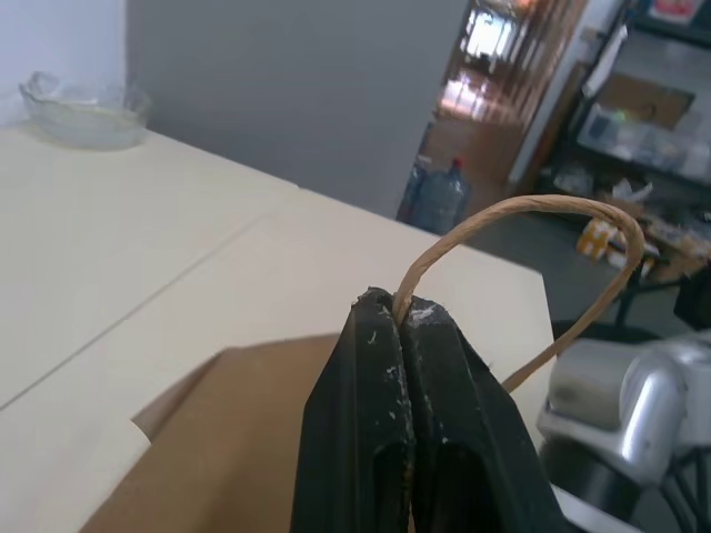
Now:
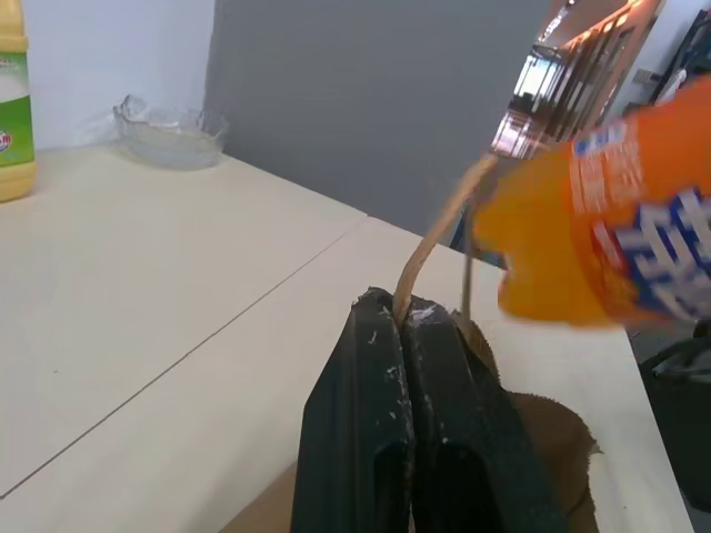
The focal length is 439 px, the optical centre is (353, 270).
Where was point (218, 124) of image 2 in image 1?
[139, 100]
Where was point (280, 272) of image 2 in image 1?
[198, 251]
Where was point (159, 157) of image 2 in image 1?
[76, 136]
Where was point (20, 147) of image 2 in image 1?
out of view
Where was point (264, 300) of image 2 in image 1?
[178, 280]
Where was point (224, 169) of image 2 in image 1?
[149, 146]
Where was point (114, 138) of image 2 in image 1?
[25, 118]
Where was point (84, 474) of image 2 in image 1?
out of view
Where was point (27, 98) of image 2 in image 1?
out of view
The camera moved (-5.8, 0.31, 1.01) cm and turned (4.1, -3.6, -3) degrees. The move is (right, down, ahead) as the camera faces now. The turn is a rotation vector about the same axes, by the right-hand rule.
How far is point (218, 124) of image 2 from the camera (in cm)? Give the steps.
In image 1: (139, 100)
Lens distortion: small
Without the rotation = (139, 100) rotated by (-4.1, 3.6, 3) degrees = (185, 130)
Parallax in x = 185 - 218 = -33 px
Pixels from centre = 185 - 353 = -168 px
Depth = (focal length * move right - pixels from centre * move ahead) / parallax = (439 * (-5.8) - (-168) * 1.01) / (-33) = (-2546.2 - (-169.68)) / (-33) = -2376.52 / (-33) = 72.0 cm
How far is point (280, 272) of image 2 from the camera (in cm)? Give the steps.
In image 1: (198, 251)
Lens distortion: small
Without the rotation = (198, 251) rotated by (-4.1, 3.6, 3) degrees = (229, 275)
Parallax in x = 229 - 280 = -51 px
Pixels from centre = 229 - 353 = -124 px
Depth = (focal length * move right - pixels from centre * move ahead) / parallax = (439 * (-5.8) - (-124) * 1.01) / (-51) = (-2546.2 - (-125.24)) / (-51) = -2420.96 / (-51) = 47.5 cm
